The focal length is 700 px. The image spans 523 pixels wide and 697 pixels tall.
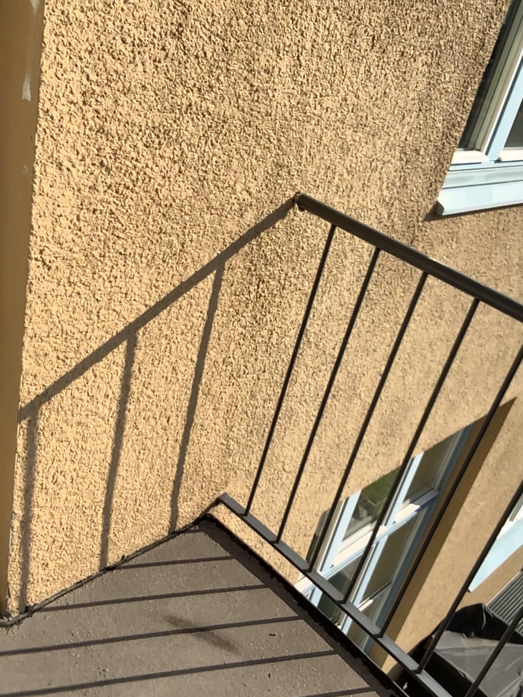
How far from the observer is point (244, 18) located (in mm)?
1314

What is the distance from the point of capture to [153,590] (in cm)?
185

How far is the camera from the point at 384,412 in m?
2.89

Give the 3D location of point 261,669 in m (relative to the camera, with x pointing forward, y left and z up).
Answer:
(1.71, 0.00, -0.80)

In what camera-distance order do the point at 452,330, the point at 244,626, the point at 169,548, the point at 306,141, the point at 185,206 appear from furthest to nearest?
the point at 452,330 > the point at 169,548 > the point at 244,626 > the point at 306,141 > the point at 185,206

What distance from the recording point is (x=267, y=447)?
86.8 inches

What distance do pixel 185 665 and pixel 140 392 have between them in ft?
2.22

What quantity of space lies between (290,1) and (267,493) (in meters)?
1.52

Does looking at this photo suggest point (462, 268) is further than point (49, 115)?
Yes

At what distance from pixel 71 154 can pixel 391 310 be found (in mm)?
1388

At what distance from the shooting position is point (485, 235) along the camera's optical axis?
254 cm

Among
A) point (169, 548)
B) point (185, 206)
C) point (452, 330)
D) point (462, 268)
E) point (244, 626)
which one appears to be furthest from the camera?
point (452, 330)

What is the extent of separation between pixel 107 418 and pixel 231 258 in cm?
47

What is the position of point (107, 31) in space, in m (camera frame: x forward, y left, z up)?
(1.13, 0.25, 0.51)

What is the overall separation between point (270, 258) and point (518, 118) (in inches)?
55.2

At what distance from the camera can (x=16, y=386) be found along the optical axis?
54.8 inches

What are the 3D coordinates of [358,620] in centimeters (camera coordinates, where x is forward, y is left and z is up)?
(188, -26, -74)

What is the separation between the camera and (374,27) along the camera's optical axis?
1.59m

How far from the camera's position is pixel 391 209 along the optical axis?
6.74 ft

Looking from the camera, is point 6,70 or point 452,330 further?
point 452,330

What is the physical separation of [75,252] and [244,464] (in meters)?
1.05

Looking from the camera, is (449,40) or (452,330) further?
(452,330)

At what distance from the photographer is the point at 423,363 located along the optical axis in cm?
270
